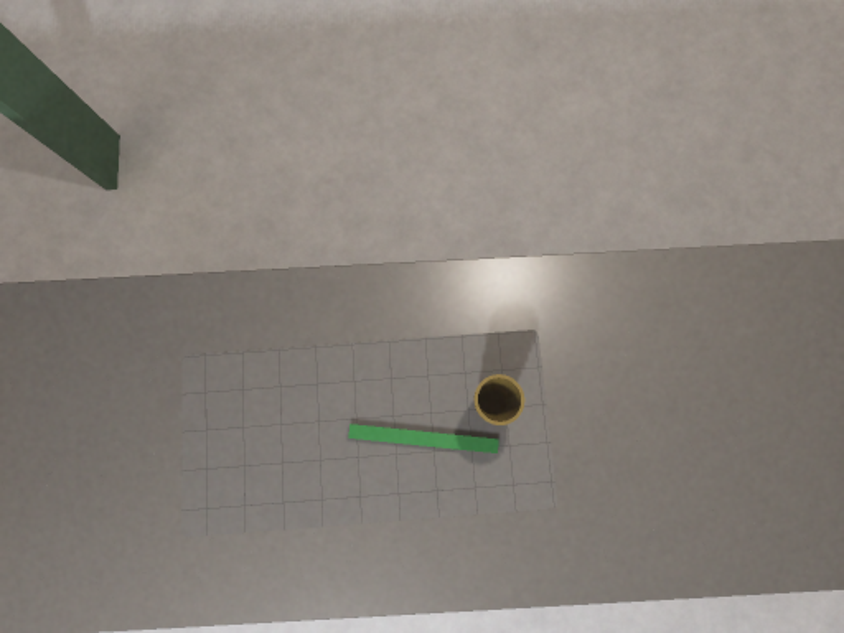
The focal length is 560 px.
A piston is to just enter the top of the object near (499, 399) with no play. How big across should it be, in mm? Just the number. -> 61
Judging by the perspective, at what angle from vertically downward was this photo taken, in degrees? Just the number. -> 11
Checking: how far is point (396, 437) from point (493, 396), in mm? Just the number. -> 164
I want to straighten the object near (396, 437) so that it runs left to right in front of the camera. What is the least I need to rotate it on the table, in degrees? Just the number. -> 6
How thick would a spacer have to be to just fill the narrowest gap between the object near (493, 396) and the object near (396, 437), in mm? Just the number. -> 30
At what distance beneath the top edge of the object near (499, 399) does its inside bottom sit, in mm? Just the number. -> 89
